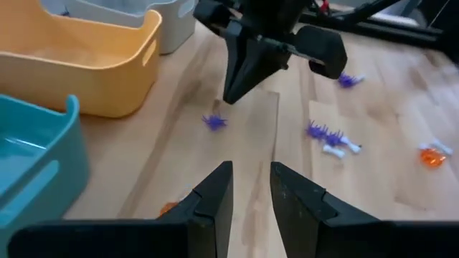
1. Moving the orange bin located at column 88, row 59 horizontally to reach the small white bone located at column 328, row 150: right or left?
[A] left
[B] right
[B]
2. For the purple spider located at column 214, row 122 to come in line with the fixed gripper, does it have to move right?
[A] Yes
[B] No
[A]
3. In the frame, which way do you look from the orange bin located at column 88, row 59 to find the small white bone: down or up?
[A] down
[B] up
[A]
